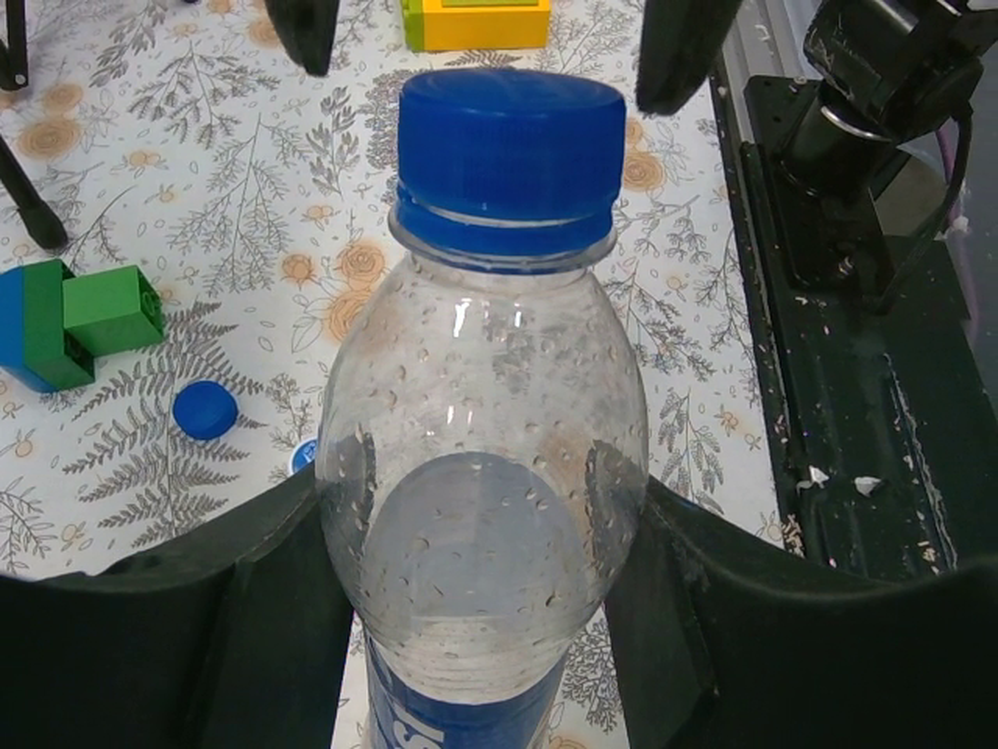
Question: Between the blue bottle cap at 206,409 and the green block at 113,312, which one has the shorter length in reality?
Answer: blue bottle cap

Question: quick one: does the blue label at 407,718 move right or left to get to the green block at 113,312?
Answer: left

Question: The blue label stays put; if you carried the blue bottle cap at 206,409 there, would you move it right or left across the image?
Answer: right

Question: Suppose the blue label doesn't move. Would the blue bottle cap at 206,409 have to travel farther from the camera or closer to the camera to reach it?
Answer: closer

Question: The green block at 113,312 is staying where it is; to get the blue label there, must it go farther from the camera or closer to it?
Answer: farther

